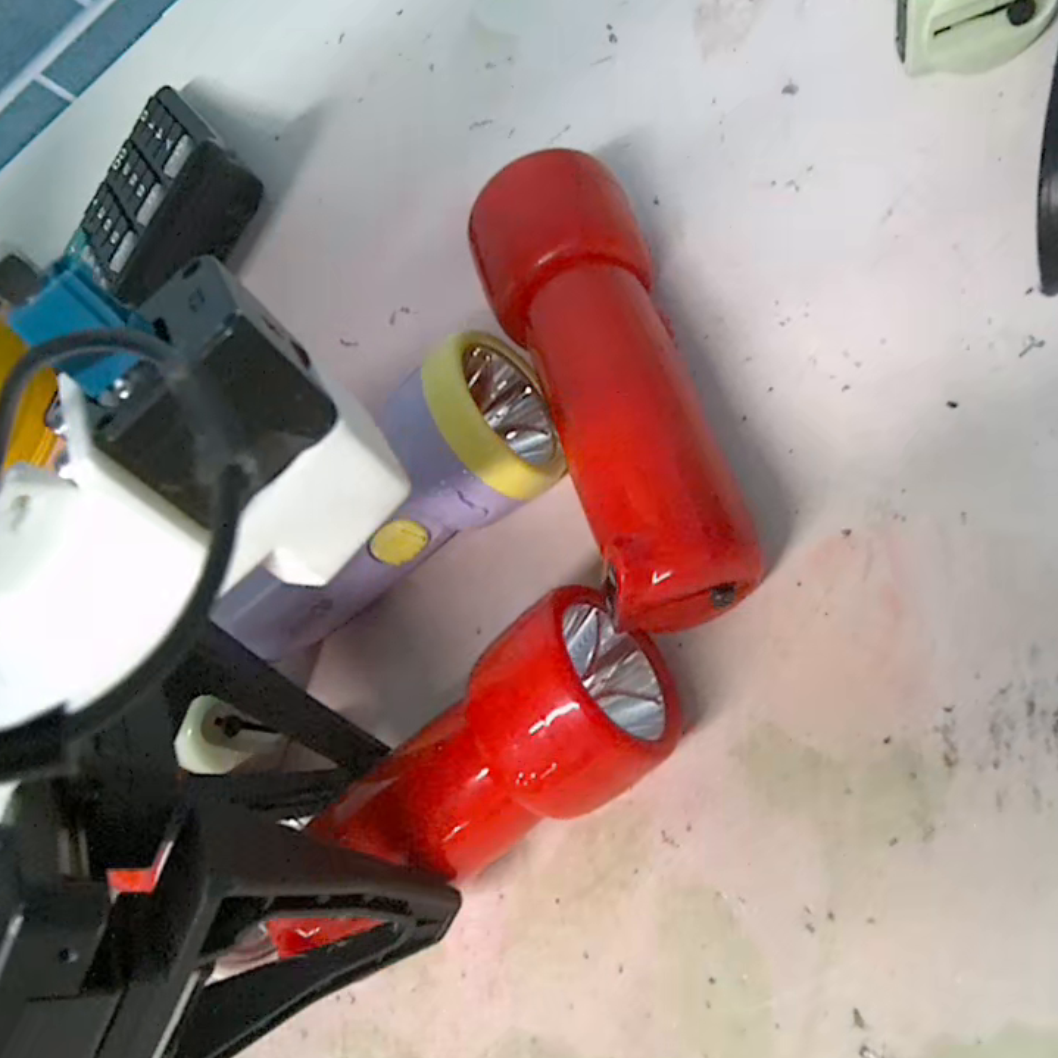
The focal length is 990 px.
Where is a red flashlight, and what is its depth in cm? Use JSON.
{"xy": [564, 259], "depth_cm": 25.5}
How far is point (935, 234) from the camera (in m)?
0.244
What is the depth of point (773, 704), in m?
0.236
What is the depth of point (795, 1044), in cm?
21.5
